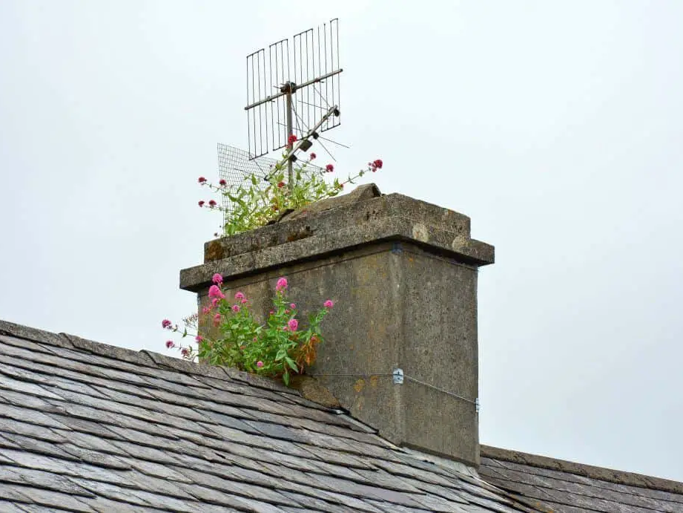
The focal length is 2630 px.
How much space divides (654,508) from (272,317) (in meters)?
2.90

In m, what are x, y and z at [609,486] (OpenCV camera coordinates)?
(1.48, 1.27, 14.50)

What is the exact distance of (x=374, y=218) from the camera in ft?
40.1

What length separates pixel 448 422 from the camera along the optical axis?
12272mm

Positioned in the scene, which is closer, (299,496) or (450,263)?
(299,496)

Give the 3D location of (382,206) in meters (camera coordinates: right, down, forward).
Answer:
(0.19, -0.23, 12.19)

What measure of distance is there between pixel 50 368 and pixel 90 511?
278 centimetres

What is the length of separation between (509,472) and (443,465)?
140 centimetres

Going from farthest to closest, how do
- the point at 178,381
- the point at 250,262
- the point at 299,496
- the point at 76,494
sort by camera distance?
the point at 250,262, the point at 178,381, the point at 299,496, the point at 76,494

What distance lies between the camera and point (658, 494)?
15.0 meters

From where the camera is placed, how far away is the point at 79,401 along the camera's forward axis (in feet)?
29.8

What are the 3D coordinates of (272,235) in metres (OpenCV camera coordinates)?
(-0.34, -0.10, 13.03)

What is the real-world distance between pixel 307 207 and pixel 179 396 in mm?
2901

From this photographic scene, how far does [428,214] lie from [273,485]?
379cm

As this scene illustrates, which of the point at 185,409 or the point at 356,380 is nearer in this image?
the point at 185,409

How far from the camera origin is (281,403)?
11.6 meters

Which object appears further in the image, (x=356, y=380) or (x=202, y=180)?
(x=202, y=180)

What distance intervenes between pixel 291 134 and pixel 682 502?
3831 mm

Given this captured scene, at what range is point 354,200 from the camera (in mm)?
12578

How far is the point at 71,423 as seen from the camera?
27.8 feet

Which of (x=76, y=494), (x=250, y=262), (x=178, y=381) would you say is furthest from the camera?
(x=250, y=262)

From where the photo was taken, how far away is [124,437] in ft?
28.4

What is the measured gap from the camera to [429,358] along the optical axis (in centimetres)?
1220
